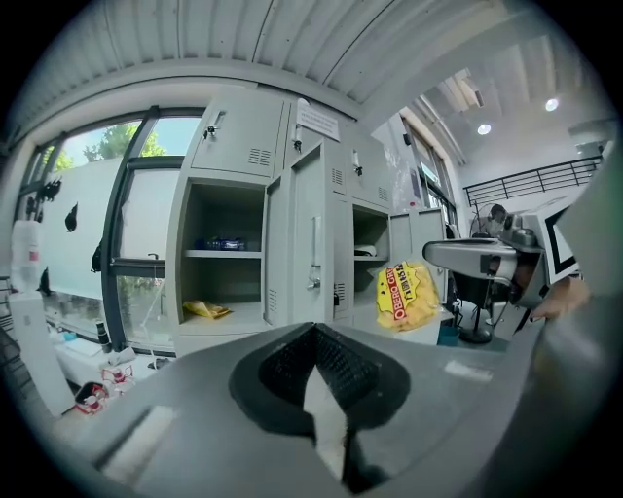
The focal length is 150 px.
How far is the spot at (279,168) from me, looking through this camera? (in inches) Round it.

17 inches

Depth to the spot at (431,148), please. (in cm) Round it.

324 centimetres

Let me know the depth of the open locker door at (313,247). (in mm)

258 millimetres

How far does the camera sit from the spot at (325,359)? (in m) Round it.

0.09 metres

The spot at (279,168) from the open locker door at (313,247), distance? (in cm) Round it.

34 centimetres

